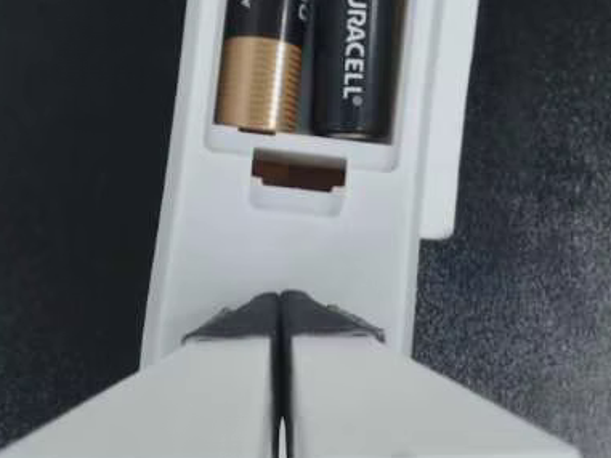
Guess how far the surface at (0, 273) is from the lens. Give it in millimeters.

196 mm

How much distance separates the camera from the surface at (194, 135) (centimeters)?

17.4 cm

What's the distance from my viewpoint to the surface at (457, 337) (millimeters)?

199 mm

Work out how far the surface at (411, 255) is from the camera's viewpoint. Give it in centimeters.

17.1 cm

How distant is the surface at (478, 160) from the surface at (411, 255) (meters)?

0.038 m

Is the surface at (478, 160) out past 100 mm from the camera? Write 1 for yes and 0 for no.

1

